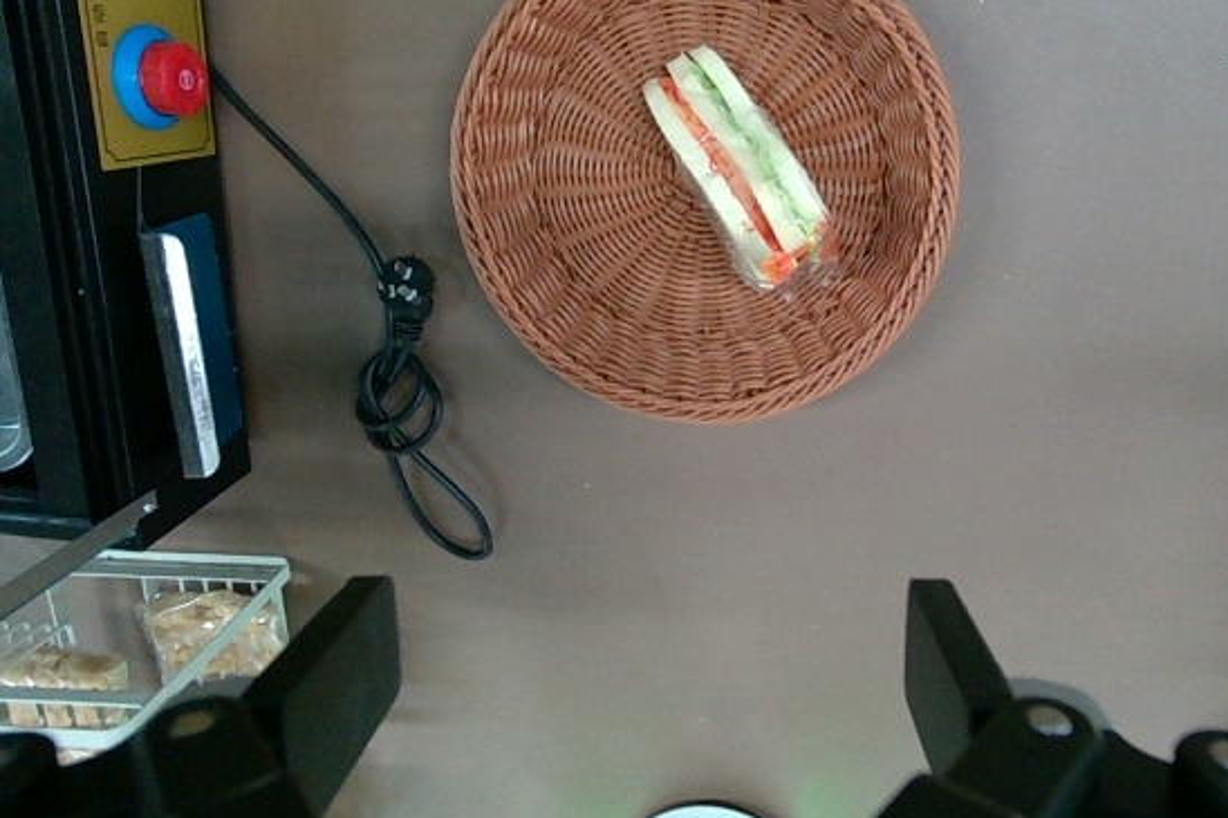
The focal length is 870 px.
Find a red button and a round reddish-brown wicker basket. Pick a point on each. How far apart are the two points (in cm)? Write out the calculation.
Red button: at (171, 68), depth ≈ 48.8 cm
Round reddish-brown wicker basket: at (594, 252), depth ≈ 55.8 cm
Offset in the image plane ≈ 25.0 cm
Depth offset = 55.8 - 48.8 = 7.0 cm
Total distance = √(offset in the image plane² + depth offset²) = √(25.0² + 7.0²) = 26.0 cm
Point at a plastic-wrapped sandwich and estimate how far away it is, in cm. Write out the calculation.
Position in the image: (765, 202)
Edge pixels: (700, 192), (784, 146)
Apparent span = √((784 - 700)² + (192 - 146)²) = 96 px
Real span ≈ 5.0 cm
Depth = focal length · real span / apparent span = 870 · 5.0 / 96 = 45.3 cm
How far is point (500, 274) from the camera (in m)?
0.529
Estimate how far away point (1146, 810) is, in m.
0.096
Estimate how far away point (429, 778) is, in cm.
70.8
